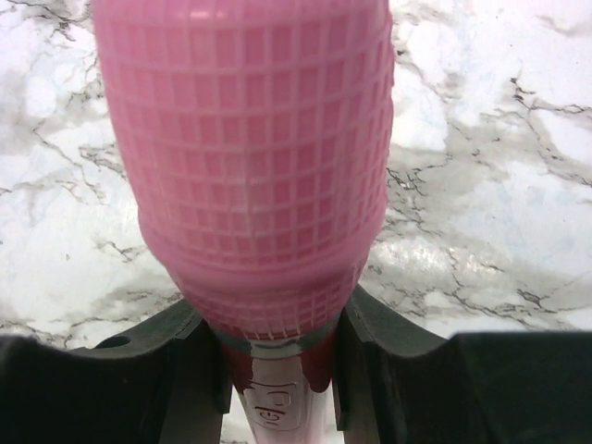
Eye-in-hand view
Prompt: I'd like the distance from the camera to the microphone near (244, 166). Give it in centimeters.
Response: 5.2 cm.

Prompt: Estimate the distance from the camera to point (281, 277). Give it in centimeters.
Response: 6.5 cm.

Prompt: Does point (233, 140) lie beyond 9.8 cm of the camera? Write 1 for yes and 0 for no.
Response: 0

Prompt: Straight-line distance, the microphone near (244, 166) to point (332, 44), in centimeters?
Response: 2.0 cm.

Prompt: Roughly how far is point (281, 277) from point (354, 392) in the actual scene, in centimeters?
Response: 3.0 cm.

Prompt: Which is nearer to the camera, would you say: point (578, 37) or point (354, 392)?
Response: Point (354, 392).

Prompt: does point (3, 228) sit further than 10 cm away from the lens
Write 1 for yes and 0 for no.
Response: 1

Prompt: Tell me how far into the scene point (332, 44) sits, measured from the camera. Give it in centimeters.
Response: 4.7 cm.

